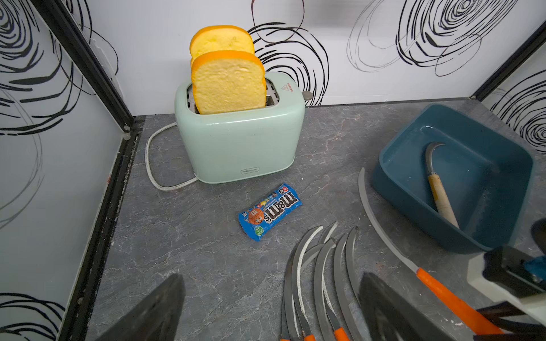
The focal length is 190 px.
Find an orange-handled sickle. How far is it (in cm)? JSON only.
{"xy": [478, 323], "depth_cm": 23.6}
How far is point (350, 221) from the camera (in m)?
0.392
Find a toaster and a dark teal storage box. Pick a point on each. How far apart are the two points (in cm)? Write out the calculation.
Toaster: pixel (241, 145), depth ≈ 32.9 cm
Dark teal storage box: pixel (482, 165), depth ≈ 49.8 cm
Offset in the image plane ≈ 60.4 cm
Depth offset = 49.8 - 32.9 = 16.9 cm
Total distance = sqrt(offset in the image plane^2 + depth offset^2) = sqrt(60.4^2 + 16.9^2) = 62.7 cm
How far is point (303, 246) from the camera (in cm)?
35.4
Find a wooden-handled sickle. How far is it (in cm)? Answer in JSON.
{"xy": [444, 209], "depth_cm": 39.7}
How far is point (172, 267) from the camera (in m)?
0.322
